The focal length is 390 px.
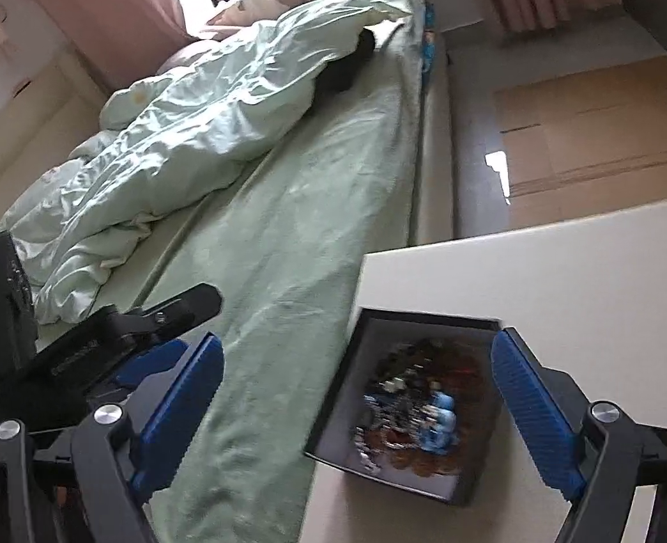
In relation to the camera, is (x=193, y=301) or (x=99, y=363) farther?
(x=193, y=301)

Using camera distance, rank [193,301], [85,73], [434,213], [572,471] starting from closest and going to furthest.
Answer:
[572,471]
[193,301]
[434,213]
[85,73]

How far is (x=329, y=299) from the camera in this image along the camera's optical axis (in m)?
0.407

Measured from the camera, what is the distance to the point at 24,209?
42.43 inches

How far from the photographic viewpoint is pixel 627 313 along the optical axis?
8.97 inches

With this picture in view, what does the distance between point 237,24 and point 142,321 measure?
1.916 meters

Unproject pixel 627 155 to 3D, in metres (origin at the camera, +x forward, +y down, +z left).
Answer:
(0.765, -0.276, -0.748)

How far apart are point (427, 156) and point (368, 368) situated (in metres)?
0.571

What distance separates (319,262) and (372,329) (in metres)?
0.163

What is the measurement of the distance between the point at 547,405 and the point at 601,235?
26.6 cm

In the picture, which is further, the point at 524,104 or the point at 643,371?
the point at 524,104

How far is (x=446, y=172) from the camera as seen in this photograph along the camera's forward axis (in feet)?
2.805

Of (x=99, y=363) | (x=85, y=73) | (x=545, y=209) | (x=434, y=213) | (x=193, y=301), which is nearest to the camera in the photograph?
(x=99, y=363)

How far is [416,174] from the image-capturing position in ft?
2.329

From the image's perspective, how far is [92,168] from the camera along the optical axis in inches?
42.92

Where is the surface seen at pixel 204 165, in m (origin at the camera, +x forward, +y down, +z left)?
(0.673, -0.188, 0.237)

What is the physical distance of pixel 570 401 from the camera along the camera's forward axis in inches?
3.05

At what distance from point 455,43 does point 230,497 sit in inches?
69.69

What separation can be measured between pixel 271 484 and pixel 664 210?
413 mm

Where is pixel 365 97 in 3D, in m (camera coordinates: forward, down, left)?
(0.644, -0.305, -0.055)

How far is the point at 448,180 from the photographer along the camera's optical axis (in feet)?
2.813

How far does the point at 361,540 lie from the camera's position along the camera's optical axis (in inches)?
9.40
